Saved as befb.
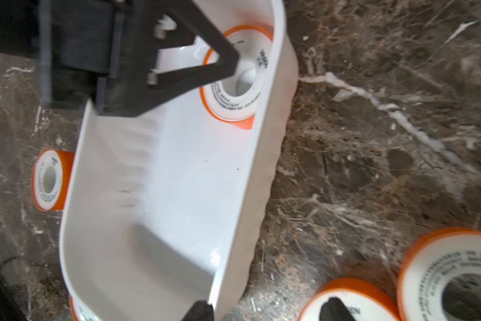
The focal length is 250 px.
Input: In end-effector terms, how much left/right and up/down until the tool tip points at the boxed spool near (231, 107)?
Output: left by 2.9 centimetres, then up by 4.2 centimetres
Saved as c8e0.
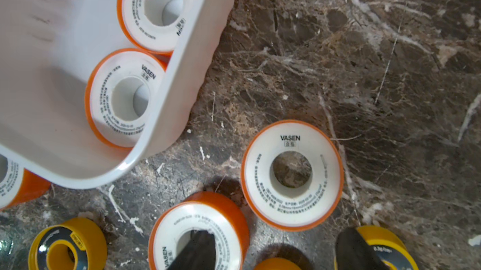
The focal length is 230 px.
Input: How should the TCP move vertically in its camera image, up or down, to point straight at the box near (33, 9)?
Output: up
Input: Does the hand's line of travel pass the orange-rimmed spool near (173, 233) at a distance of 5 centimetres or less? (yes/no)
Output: no
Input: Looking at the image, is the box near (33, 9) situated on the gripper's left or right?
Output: left
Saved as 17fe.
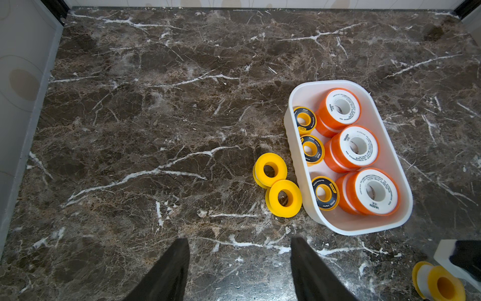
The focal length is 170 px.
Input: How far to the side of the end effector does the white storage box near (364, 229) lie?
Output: right by 17.9 centimetres
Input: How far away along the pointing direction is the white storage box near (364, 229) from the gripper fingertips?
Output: 10.4 centimetres
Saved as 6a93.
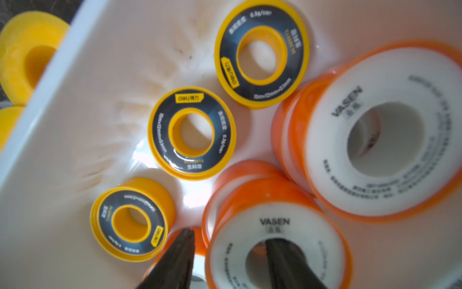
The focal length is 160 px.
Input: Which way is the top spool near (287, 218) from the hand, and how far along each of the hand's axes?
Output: right by 2.6 centimetres, then up by 2.5 centimetres, then back by 0.9 centimetres
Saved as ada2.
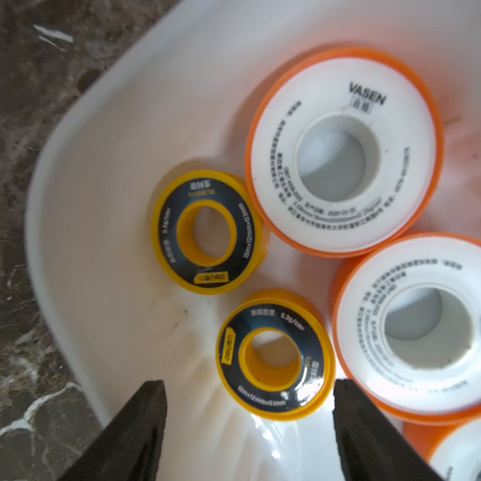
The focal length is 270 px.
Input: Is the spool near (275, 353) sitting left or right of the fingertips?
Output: right
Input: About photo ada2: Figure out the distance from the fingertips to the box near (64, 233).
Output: 8.3 centimetres
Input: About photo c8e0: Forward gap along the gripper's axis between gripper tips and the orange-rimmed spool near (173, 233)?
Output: 5.3 centimetres
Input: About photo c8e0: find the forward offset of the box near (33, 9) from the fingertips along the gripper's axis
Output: 13.5 centimetres
